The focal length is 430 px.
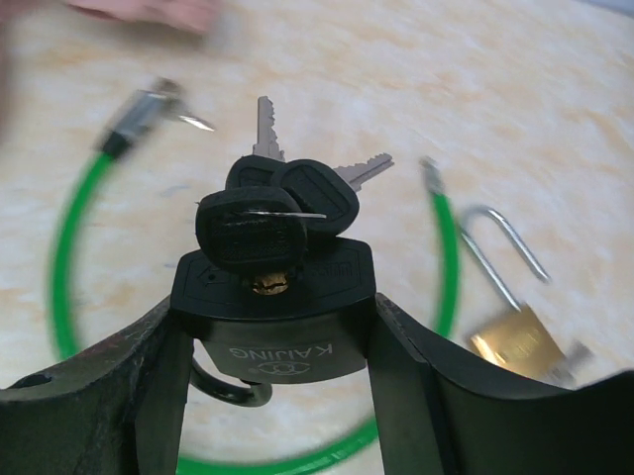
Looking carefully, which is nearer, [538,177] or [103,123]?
[103,123]

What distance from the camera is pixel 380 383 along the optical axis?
0.381 ft

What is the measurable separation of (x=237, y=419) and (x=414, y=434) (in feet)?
0.696

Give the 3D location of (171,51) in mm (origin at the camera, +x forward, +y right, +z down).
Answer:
(358, -124, -158)

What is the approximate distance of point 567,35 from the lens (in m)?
0.456

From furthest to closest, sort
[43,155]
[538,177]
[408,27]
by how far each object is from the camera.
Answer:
[408,27]
[538,177]
[43,155]

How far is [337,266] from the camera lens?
0.118m

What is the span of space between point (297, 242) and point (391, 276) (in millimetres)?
231

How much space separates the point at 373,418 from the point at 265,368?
0.188 meters

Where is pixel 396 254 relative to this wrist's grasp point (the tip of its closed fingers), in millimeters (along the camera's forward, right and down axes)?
(184, 72, -8)

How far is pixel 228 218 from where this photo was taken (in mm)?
97

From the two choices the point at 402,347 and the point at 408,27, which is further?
the point at 408,27

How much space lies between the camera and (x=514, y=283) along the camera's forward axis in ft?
1.124

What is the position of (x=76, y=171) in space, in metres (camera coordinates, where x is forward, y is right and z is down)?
(0.307, -0.177, -0.049)

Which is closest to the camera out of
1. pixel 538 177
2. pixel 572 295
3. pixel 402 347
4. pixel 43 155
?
pixel 402 347

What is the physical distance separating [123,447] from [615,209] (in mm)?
437

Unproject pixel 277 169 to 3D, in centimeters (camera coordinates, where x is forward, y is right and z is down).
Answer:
(12.1, -1.1, -1.9)

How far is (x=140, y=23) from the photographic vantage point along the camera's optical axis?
36.2 cm

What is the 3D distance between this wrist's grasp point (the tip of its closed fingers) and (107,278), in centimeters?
19.1

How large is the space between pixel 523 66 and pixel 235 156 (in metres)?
0.301

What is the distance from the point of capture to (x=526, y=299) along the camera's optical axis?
1.113 ft

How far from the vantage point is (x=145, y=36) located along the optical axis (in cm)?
35.8

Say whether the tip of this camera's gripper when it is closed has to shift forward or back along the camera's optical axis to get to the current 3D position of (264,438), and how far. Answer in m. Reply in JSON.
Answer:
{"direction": "forward", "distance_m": 0.122}

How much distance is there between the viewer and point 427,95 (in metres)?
0.392

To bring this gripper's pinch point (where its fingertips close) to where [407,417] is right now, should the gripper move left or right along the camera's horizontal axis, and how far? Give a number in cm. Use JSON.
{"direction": "right", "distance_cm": 3.0}

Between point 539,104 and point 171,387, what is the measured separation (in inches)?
16.91

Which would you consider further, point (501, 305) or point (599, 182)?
point (599, 182)
